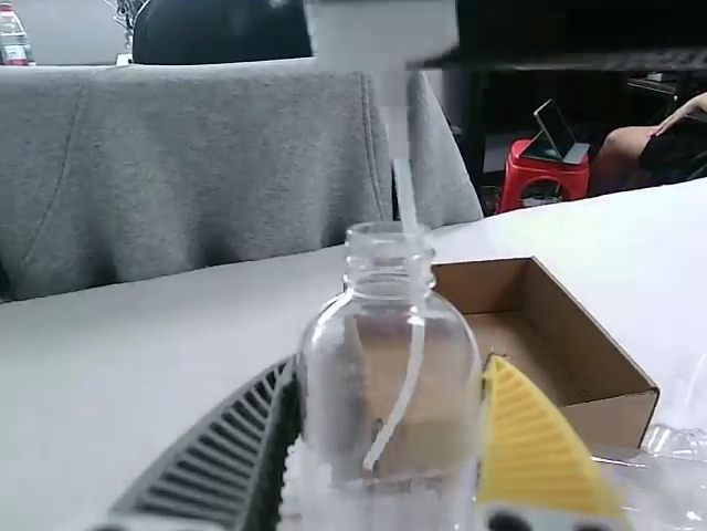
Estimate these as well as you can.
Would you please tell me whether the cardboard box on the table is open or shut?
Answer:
It's open.
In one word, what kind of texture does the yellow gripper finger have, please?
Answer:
Ribbed
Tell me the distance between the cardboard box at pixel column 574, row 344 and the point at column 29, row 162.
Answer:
43.3 centimetres
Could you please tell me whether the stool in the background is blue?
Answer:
No, it's red.
